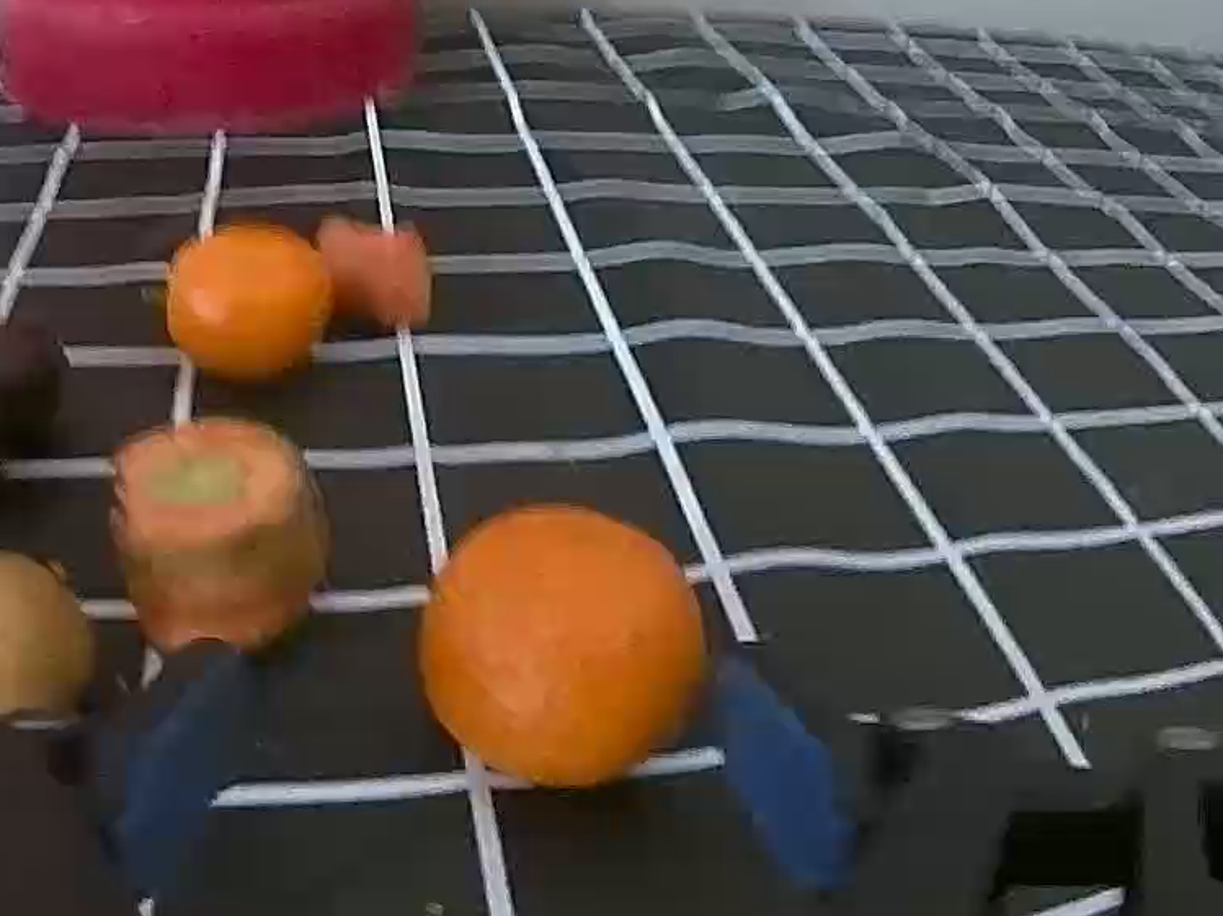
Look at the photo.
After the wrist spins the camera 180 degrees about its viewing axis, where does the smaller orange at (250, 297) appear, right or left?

right

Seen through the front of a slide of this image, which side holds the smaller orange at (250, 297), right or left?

left

